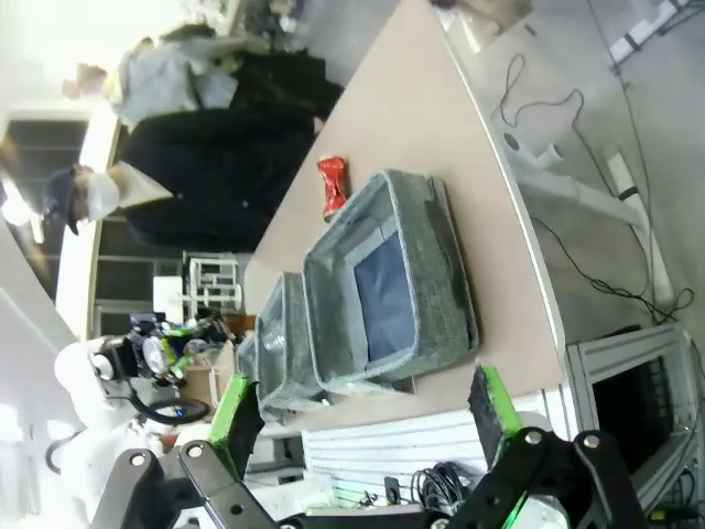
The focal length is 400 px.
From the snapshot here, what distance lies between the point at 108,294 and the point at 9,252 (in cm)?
275.3

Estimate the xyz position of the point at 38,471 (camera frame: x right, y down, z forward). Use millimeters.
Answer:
(-2662, 1677, 2306)

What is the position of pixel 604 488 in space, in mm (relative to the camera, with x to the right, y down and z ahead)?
(59, 51, 72)

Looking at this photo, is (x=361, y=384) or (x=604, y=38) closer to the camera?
(x=361, y=384)

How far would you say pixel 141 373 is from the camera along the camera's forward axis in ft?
1.93

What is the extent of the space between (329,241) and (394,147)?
0.576 ft

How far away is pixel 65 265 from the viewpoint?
4481 mm

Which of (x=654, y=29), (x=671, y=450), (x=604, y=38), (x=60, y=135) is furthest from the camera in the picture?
(x=60, y=135)

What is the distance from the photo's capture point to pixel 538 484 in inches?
3.47

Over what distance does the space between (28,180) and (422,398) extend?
5.53 m

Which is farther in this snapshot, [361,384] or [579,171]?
[579,171]

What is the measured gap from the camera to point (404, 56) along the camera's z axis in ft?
1.81

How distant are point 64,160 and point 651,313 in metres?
6.07

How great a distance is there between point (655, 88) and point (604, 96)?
0.657ft

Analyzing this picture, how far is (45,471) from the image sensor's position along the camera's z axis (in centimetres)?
247.0

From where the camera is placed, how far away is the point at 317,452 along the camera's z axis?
3.789 ft

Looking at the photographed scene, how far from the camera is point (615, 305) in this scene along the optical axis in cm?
104.9

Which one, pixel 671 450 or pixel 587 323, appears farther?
pixel 587 323

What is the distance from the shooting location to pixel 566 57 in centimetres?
116.6

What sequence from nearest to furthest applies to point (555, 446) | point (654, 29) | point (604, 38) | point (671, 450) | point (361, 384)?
point (555, 446)
point (361, 384)
point (671, 450)
point (654, 29)
point (604, 38)

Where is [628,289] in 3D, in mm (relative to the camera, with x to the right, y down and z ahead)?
(828, 51, 1010)

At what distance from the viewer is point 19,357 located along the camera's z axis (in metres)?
2.44

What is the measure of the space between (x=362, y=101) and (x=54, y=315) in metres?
4.25
